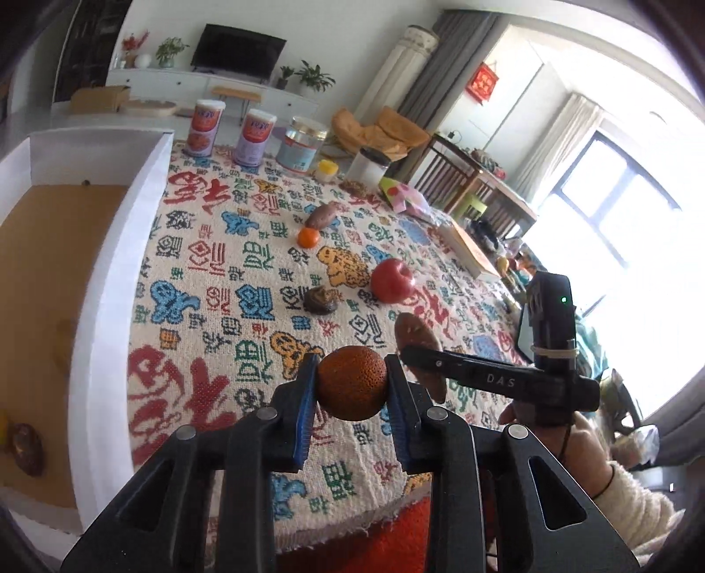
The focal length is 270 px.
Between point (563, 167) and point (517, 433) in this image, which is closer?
point (517, 433)

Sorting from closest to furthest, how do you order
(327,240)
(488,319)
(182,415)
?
1. (182,415)
2. (327,240)
3. (488,319)

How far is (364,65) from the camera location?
2.217 m

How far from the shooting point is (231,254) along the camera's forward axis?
0.339 meters

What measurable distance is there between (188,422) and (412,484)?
23.3 cm

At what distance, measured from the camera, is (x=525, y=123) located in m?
2.315

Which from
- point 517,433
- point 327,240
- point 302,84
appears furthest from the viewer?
point 302,84

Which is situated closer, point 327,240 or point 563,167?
point 327,240

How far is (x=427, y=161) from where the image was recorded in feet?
7.747

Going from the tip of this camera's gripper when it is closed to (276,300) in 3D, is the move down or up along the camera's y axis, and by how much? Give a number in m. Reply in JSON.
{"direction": "up", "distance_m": 0.024}

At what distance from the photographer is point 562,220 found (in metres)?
2.651

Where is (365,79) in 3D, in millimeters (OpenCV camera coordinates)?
(186, -2372, 2353)

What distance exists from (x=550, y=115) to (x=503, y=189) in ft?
6.051

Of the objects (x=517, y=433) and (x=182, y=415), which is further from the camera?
(x=182, y=415)

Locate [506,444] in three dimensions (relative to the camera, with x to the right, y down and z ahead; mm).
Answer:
(47, 46, 62)

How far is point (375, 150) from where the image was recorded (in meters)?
0.624

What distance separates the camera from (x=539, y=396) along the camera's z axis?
155 millimetres

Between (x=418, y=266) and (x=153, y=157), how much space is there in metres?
0.515

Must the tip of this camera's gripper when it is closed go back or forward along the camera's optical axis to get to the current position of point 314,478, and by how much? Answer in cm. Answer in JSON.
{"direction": "forward", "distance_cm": 7.5}

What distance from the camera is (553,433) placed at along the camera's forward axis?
14.7 centimetres

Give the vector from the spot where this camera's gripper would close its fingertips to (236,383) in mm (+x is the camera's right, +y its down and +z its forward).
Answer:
(-108, 53, 105)

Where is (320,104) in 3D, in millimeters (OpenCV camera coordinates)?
(-315, -2055, 2460)

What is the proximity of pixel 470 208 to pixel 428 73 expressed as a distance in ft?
5.124

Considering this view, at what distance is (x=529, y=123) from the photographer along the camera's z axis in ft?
7.589

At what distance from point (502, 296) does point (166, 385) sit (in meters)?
0.743

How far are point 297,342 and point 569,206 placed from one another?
12.613 ft

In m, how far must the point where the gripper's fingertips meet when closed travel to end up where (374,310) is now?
0.272
